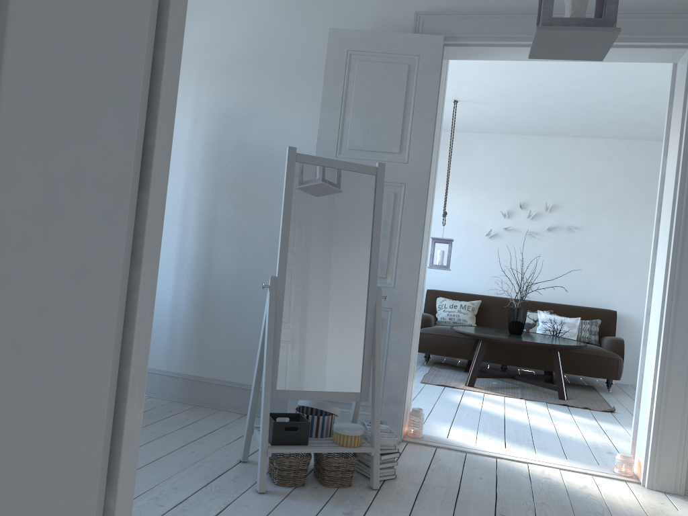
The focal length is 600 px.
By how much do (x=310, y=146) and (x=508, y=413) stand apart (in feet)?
8.29

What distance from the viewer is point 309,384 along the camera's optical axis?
2695mm

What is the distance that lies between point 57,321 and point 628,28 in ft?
11.1

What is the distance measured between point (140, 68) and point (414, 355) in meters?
3.04

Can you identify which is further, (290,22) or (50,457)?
(290,22)

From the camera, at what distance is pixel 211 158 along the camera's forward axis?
3.84 metres

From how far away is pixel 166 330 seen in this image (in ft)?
12.8

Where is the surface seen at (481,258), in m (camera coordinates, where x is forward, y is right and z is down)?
(7.27, 1.68, -0.13)

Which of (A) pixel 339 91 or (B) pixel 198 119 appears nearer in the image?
(A) pixel 339 91

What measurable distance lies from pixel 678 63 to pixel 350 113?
1847 millimetres

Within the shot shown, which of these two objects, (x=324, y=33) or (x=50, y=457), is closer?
(x=50, y=457)

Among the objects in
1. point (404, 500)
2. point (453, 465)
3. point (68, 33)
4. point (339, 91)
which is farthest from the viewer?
point (339, 91)

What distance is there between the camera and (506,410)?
15.3 ft

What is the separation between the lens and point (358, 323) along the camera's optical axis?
2.80 metres

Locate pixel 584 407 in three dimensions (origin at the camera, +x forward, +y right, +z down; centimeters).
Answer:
(507, 204, 118)

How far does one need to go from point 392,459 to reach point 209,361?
149cm

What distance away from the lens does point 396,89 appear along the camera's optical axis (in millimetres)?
3415

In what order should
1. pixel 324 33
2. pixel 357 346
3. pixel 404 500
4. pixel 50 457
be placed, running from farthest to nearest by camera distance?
pixel 324 33
pixel 357 346
pixel 404 500
pixel 50 457

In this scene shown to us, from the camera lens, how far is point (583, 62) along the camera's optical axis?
4.77 m

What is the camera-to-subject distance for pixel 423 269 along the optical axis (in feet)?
11.9

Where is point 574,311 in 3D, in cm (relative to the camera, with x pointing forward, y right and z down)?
(675, 262, 48)

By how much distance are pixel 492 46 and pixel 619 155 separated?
4.22 meters

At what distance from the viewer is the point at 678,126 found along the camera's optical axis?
3184 millimetres
